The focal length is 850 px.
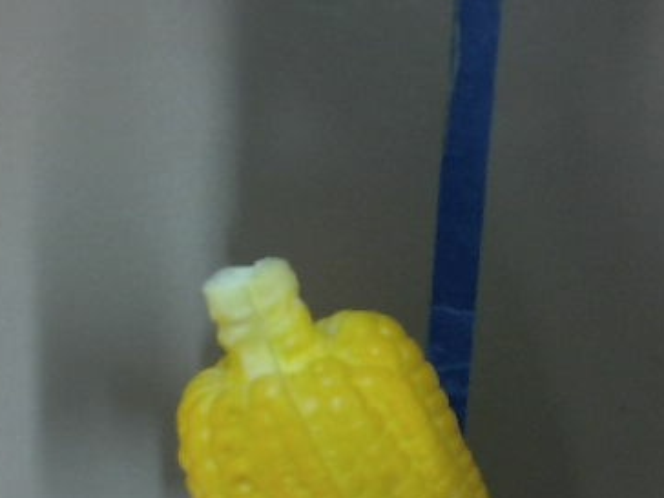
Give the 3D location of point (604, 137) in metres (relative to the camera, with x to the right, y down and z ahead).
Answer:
(0.059, -0.024, 0.184)

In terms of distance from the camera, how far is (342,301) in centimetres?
18.6

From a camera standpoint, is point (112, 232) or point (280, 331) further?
point (112, 232)

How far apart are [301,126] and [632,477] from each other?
0.356 feet

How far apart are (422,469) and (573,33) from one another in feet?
0.32

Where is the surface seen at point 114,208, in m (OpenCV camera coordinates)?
(-0.047, -0.009, 0.184)

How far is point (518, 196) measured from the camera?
18.5cm

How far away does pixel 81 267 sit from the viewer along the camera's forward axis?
0.18 meters

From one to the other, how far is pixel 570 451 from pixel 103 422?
106 mm

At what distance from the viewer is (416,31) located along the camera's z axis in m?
0.18

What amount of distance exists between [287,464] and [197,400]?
2.1cm

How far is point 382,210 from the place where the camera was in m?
0.18

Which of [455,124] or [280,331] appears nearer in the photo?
[280,331]

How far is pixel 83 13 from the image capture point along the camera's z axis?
181 millimetres

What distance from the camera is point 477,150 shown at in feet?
0.60

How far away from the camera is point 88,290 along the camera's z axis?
7.31 inches

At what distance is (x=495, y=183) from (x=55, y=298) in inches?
3.91

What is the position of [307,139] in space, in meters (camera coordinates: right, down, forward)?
(-0.005, -0.023, 0.183)

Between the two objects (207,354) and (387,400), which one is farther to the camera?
(207,354)

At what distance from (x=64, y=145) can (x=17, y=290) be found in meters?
0.03

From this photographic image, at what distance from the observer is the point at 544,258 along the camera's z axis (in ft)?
0.61
